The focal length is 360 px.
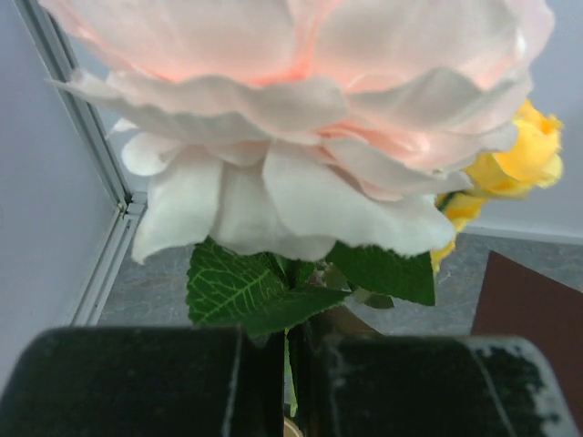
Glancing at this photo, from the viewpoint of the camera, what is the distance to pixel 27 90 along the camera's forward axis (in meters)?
0.468

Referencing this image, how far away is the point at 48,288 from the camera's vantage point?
55.4cm

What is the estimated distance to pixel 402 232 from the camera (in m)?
0.071

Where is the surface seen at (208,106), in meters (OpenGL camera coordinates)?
(-0.016, 0.021, -0.064)

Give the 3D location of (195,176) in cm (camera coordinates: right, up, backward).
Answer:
(-2.1, 0.9, -7.3)

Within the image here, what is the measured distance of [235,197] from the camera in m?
0.072

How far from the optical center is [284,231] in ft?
0.232

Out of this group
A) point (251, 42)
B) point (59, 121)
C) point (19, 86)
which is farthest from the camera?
point (59, 121)

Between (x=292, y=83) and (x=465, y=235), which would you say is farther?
(x=465, y=235)

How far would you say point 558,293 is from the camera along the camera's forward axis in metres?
0.699

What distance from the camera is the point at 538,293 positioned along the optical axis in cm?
69.4

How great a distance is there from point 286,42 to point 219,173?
0.091ft

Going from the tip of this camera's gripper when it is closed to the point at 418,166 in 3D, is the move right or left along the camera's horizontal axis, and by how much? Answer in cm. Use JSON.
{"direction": "right", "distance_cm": 2.5}

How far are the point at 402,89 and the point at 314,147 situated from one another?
1.9 cm

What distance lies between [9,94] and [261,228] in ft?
1.742

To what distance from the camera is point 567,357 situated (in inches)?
24.47

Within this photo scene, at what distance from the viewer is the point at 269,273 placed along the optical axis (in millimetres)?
101

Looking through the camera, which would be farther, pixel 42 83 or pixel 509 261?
pixel 509 261

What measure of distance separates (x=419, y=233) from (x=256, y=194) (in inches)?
1.34

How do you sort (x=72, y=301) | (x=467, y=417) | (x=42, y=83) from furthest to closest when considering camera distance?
1. (x=72, y=301)
2. (x=42, y=83)
3. (x=467, y=417)

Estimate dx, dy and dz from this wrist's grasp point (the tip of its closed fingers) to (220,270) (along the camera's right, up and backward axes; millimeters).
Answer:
(-17, 6, 59)

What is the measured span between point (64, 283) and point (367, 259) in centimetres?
64.9

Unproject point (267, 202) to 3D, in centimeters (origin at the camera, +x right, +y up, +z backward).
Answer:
(-0.6, 0.3, -7.1)

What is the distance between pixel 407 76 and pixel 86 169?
2.280ft

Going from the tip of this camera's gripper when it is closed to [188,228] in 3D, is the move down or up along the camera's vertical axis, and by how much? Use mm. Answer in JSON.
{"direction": "up", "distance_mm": 17}

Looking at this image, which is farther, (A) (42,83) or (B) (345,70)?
(A) (42,83)

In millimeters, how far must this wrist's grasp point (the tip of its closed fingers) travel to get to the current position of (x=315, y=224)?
84
